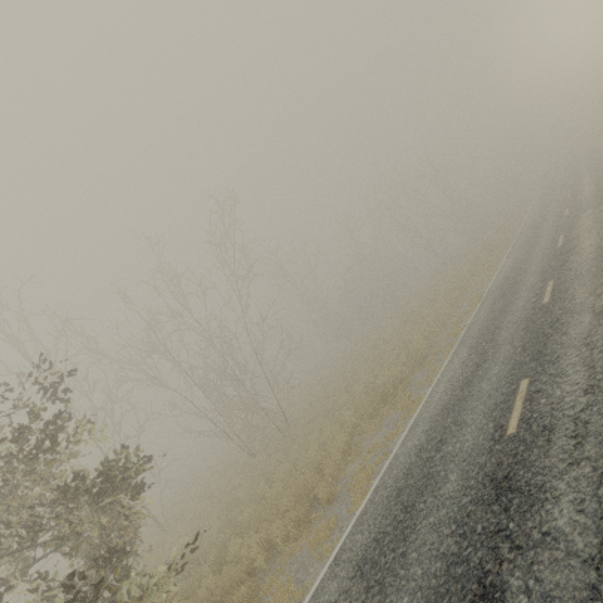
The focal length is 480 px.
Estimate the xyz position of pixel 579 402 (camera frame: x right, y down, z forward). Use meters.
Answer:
(4.07, 1.49, 6.41)

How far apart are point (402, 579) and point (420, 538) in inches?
27.6

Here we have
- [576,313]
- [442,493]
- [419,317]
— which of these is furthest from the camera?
[419,317]

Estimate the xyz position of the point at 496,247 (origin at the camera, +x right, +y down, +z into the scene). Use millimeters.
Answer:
(13129, -3547, 30574)

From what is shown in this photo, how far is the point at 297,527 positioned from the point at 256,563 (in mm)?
1148

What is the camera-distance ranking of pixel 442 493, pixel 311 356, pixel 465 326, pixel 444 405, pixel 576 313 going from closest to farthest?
pixel 442 493
pixel 576 313
pixel 444 405
pixel 465 326
pixel 311 356

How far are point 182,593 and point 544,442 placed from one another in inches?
449

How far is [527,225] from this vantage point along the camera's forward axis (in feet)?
91.4

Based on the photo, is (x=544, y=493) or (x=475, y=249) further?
(x=475, y=249)

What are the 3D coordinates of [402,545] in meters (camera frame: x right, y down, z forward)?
(1.49, 3.57, 6.66)

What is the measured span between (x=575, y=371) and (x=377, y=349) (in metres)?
20.3

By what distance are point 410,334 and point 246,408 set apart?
902 cm

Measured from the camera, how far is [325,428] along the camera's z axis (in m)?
18.4

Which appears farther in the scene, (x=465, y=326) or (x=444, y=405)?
(x=465, y=326)

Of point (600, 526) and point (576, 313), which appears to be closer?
point (600, 526)

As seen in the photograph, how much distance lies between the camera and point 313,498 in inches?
498

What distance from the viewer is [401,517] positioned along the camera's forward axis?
7.47 metres

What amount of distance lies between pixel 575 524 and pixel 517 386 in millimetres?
4207

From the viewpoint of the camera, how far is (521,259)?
19.3m
